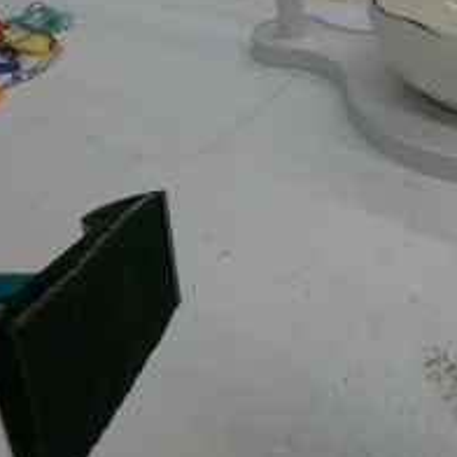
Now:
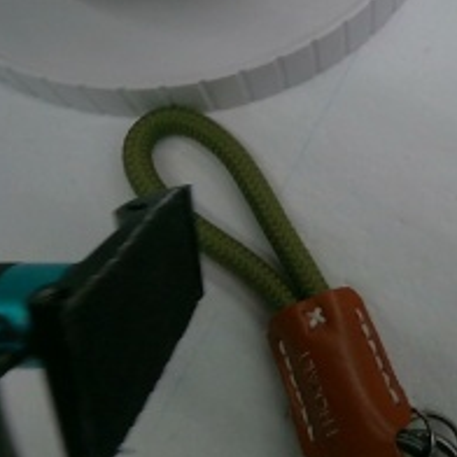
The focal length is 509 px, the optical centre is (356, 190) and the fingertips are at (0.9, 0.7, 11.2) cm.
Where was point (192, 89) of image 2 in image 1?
out of view
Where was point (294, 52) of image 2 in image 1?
out of view
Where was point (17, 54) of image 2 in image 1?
[435, 146]
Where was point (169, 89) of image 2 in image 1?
out of view
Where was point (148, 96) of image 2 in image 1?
out of view
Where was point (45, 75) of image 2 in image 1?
[454, 155]
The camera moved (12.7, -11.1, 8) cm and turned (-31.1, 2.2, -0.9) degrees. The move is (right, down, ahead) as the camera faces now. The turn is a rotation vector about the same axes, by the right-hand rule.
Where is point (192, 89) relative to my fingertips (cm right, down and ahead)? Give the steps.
Same point in image 1: out of view, so can't triangulate
Depth by eye ≈ 13.1 cm
Right of the camera = (x − centre x) × depth ÷ focal length = (192 − 356) × 13.1 ÷ 509 = -4.2 cm
Down from the camera = (y − centre y) × depth ÷ focal length = (89 − 190) × 13.1 ÷ 509 = -2.6 cm
Offset = (right, down, depth) − fingertips = (-4.2, -2.6, 13.1) − (0.9, 0.7, 11.2) = (-5.1, -3.3, 1.9) cm
Between the fingers? no
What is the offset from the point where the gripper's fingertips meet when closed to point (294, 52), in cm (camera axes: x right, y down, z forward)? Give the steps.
Same point in image 1: out of view, so can't triangulate
Depth by eye ≈ 13.3 cm
Right of the camera = (x − centre x) × depth ÷ focal length = (294 − 356) × 13.3 ÷ 509 = -1.6 cm
Down from the camera = (y − centre y) × depth ÷ focal length = (52 − 190) × 13.3 ÷ 509 = -3.6 cm
Offset = (right, down, depth) − fingertips = (-1.6, -3.6, 13.3) − (0.9, 0.7, 11.2) = (-2.5, -4.3, 2.1) cm
Between the fingers? no
